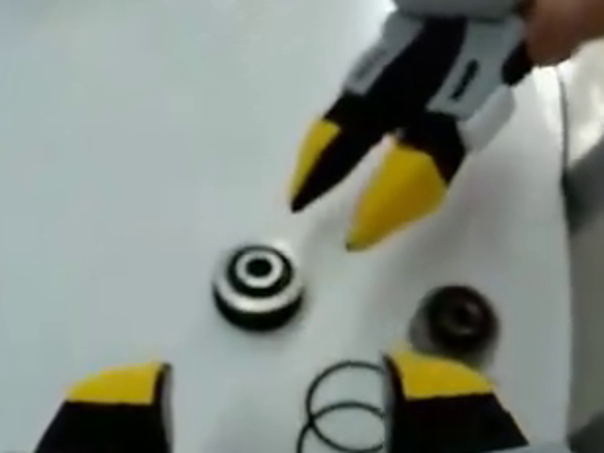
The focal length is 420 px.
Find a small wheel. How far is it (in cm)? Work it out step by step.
Pixel: (259, 285)
Endpoints: (212, 288), (302, 288)
Size in the image = 302 - 212 = 90 px
True size ~ 4.0 cm
Depth = focal length * true size / size in the image = 420 * 4.0 / 90 = 18.7 cm
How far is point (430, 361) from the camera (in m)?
0.095
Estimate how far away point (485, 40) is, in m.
0.173
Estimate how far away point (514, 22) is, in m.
0.167
